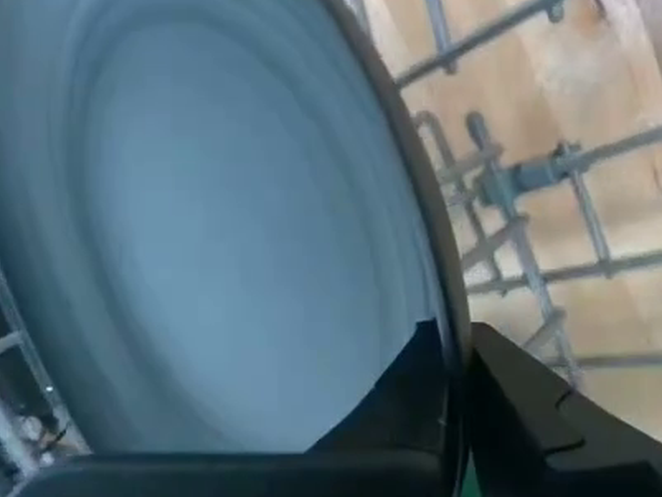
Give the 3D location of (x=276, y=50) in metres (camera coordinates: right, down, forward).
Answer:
(-0.011, -0.042, 0.116)

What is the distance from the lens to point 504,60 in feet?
0.64

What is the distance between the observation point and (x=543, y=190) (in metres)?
0.20

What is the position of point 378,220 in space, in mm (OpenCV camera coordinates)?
(11, -6, 116)

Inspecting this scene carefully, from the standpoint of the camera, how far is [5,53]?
0.586 ft

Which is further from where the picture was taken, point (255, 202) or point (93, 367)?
point (93, 367)

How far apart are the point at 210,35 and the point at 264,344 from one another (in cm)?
8.3

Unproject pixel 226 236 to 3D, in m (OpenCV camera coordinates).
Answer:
(-0.028, -0.003, 0.156)

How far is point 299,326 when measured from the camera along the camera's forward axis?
147mm

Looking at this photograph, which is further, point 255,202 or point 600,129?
point 600,129

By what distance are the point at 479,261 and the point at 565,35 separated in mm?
100

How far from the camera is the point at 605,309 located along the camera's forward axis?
20.2 cm

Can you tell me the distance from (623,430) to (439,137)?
0.600ft

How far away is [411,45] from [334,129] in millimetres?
125

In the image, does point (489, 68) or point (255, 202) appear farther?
point (489, 68)

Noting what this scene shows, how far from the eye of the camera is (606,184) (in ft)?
0.61

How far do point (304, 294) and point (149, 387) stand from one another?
0.09 meters

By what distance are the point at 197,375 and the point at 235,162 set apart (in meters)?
0.08

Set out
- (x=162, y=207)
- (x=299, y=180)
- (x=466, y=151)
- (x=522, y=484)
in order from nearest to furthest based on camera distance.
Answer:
(x=522, y=484)
(x=299, y=180)
(x=162, y=207)
(x=466, y=151)

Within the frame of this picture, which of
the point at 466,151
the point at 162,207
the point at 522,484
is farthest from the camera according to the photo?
the point at 466,151

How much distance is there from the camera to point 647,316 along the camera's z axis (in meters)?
0.19

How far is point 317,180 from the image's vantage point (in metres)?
0.13

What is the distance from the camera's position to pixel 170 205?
16.8 centimetres
